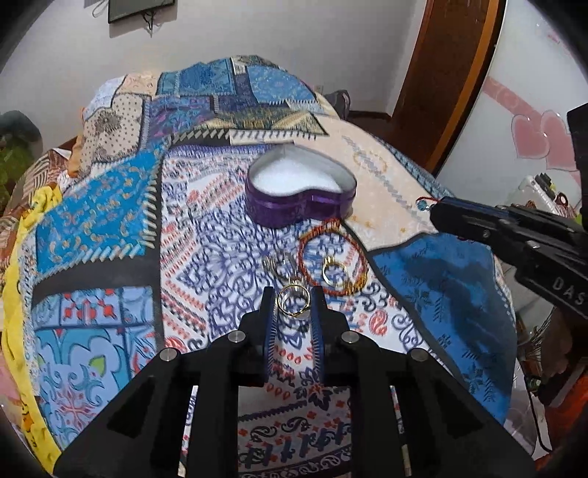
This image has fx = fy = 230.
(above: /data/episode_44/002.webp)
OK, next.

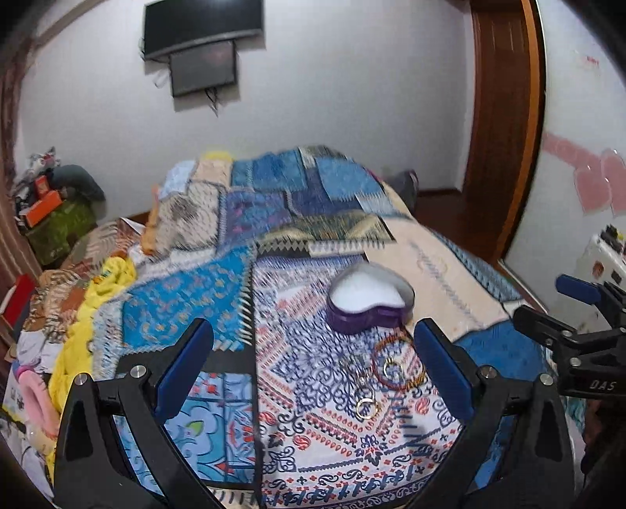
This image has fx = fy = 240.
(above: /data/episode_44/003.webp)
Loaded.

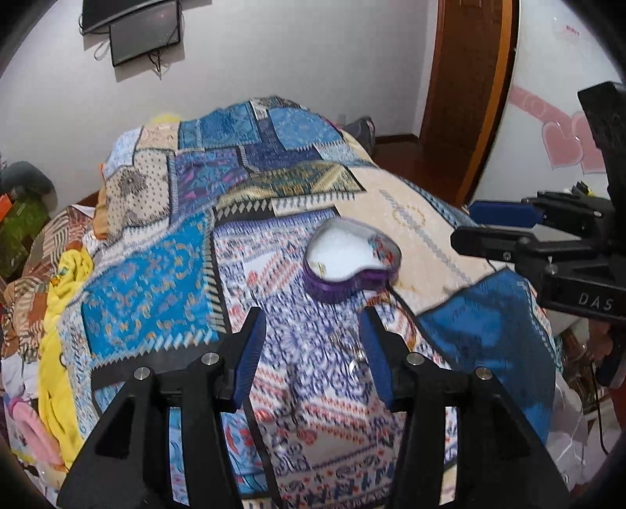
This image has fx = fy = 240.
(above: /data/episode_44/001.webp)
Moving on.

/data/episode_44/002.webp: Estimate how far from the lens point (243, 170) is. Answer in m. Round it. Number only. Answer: 0.24
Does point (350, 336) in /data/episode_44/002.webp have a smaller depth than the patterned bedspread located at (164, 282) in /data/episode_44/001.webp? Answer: Yes.
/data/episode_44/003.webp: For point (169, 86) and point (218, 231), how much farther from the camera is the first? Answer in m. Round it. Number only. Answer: 0.41
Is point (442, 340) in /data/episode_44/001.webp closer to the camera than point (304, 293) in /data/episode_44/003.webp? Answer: Yes.
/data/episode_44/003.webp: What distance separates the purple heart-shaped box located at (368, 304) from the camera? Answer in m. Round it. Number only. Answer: 0.26
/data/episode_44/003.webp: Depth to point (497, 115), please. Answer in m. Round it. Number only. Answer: 1.26
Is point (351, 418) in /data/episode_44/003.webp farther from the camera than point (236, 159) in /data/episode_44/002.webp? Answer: No.
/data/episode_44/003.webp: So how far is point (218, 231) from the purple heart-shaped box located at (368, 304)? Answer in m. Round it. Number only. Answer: 0.46
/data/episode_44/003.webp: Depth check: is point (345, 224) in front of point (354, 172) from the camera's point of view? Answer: Yes.
